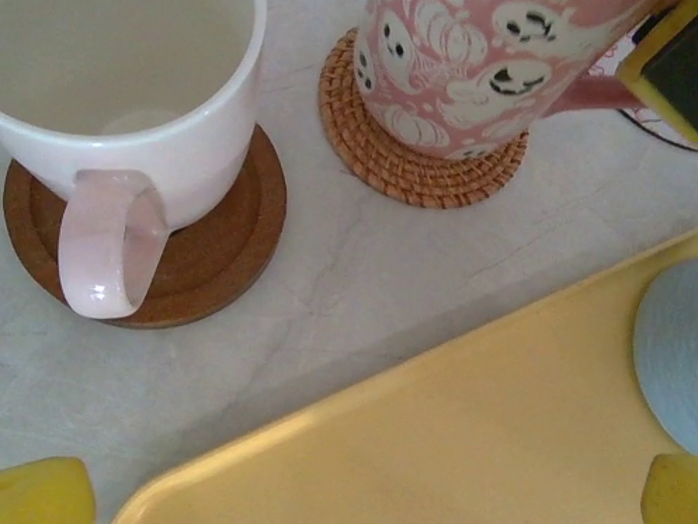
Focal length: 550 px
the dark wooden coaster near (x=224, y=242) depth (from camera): 22.9 cm
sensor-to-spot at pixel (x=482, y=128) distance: 21.2 cm
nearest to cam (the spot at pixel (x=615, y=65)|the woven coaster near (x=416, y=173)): the woven coaster near (x=416, y=173)
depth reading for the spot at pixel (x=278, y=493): 21.1 cm
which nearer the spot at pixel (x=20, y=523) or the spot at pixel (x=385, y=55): the spot at pixel (x=20, y=523)
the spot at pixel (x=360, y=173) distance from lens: 25.5 cm
